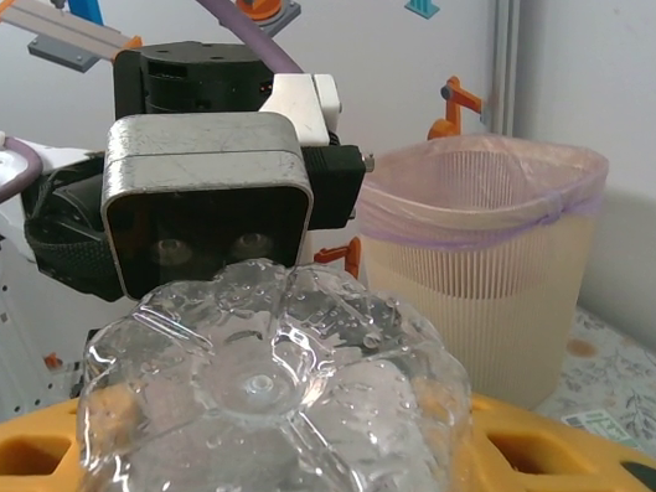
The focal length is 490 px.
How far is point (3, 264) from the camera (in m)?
0.444
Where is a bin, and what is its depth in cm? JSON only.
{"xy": [476, 223], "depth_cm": 45.6}
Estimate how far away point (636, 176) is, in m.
0.697
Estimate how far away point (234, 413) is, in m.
0.060
